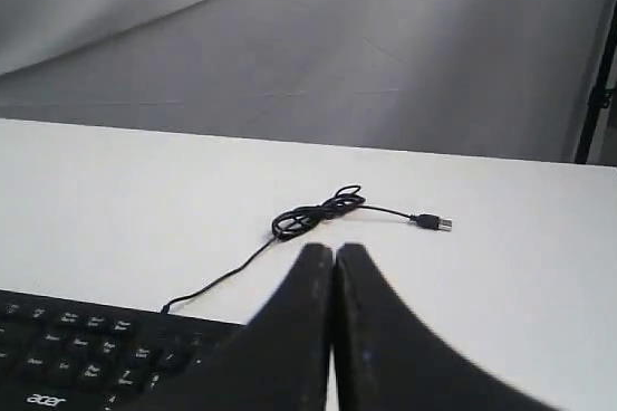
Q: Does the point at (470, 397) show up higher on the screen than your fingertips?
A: No.
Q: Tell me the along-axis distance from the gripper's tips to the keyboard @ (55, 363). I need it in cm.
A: ~17 cm.
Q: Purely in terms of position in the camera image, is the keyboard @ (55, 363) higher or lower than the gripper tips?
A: Lower.
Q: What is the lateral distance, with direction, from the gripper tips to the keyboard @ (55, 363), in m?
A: Left 0.16 m.
